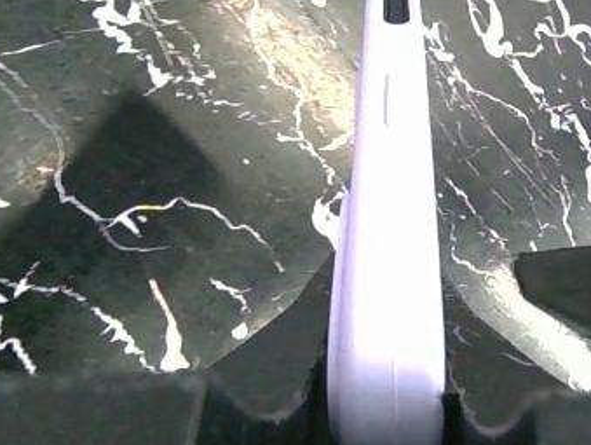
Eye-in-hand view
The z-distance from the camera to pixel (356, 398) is 75 millimetres.
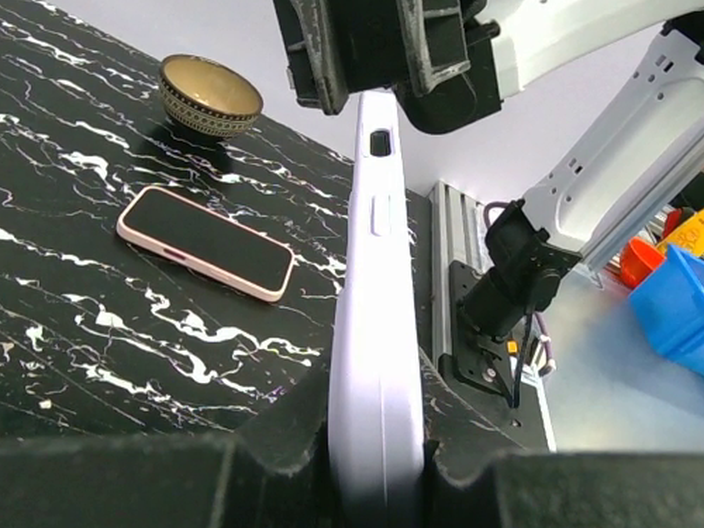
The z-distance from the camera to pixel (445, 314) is 596 millimetres.
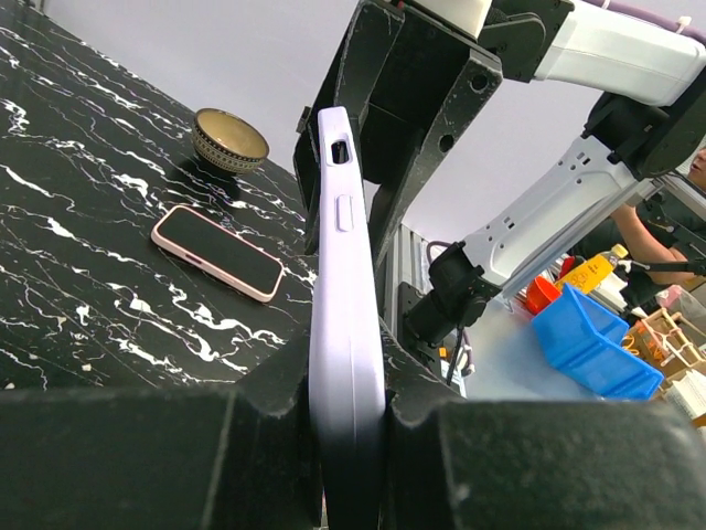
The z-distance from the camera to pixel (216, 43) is 724 millimetres.
